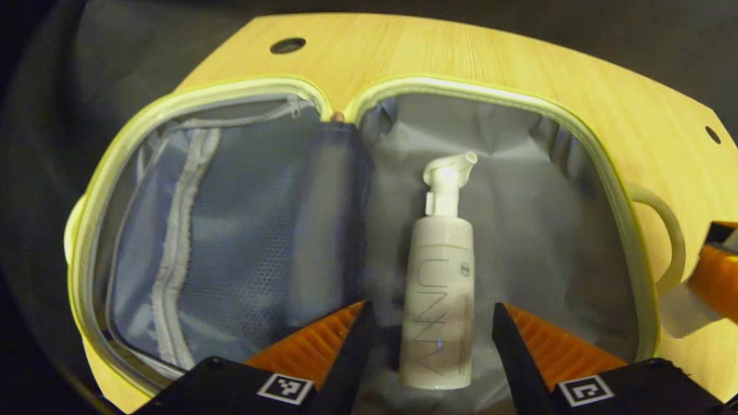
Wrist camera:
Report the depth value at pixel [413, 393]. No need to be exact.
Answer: roughly 18 cm
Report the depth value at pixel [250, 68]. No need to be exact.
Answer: roughly 41 cm
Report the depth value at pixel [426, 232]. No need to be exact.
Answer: roughly 21 cm
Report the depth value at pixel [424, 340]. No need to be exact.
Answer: roughly 17 cm
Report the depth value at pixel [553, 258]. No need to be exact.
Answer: roughly 22 cm
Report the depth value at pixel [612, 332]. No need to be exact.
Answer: roughly 16 cm
